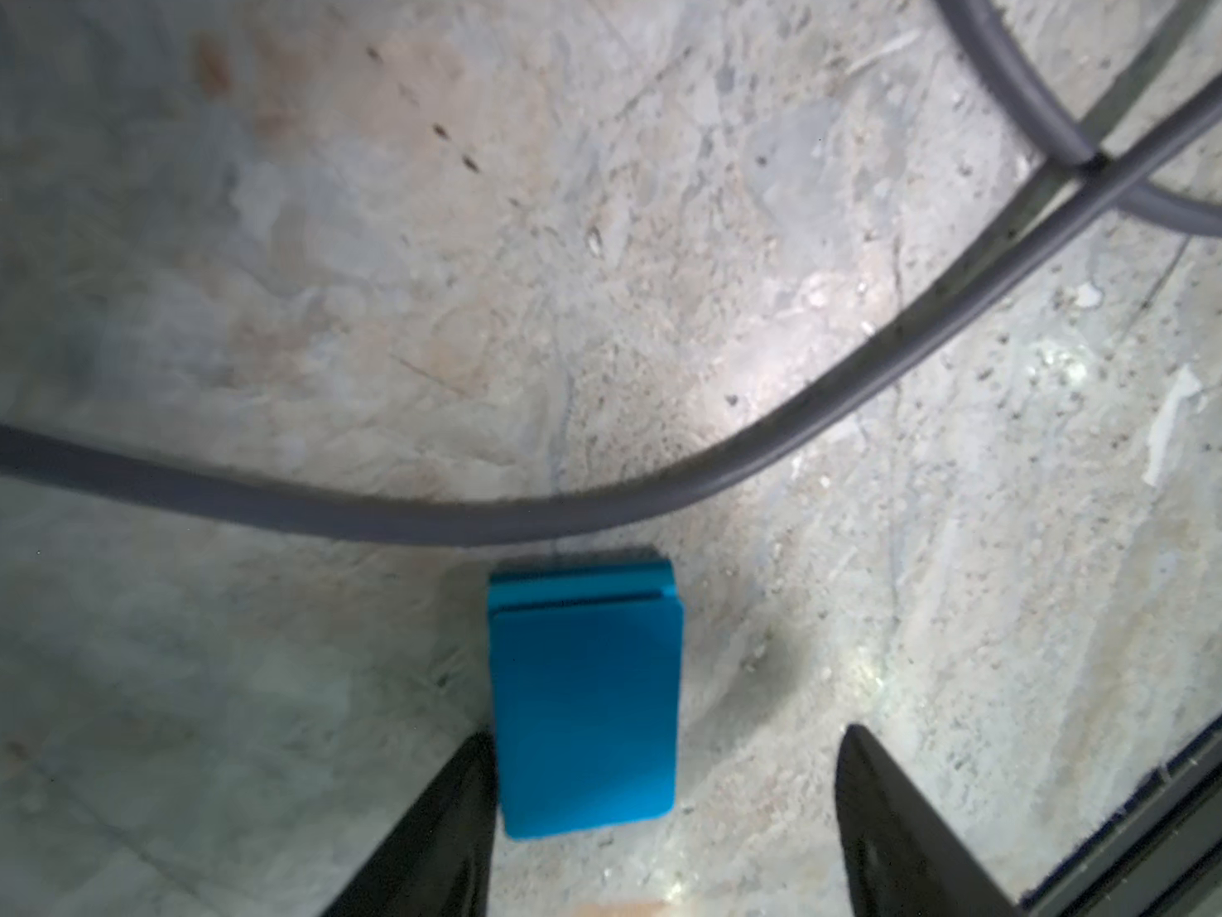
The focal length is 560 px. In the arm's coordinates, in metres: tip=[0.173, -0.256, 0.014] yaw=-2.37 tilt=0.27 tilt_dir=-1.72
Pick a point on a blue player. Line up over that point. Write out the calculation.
Blue player: pixel (583, 697)
Spot straight below the gripper: (667, 746)
Offset right in the picture ≈ -0.014 m
Offset up in the picture ≈ 0.016 m
Picture right, in the arm's axes = (cos(yaw), sin(yaw)) = (cos(-2.37), sin(-2.37)) = (-0.717, -0.697)
Picture up, in the arm's axes = (-sin(yaw), cos(yaw)) = (0.697, -0.717)
Move = offset right × picture right + offset up × picture up = -0.014 × (-0.717, -0.697) + 0.016 × (0.697, -0.717) = (0.021, -0.002) m
Target = tip + move = (0.173, -0.256) + (0.021, -0.002) = (0.194, -0.258) m
Distance to move = √(0.021² + (-0.002)²) = 0.021 m
Lined up before the move (within 0.02 m)? 0.021 ≥ 0.02, so no
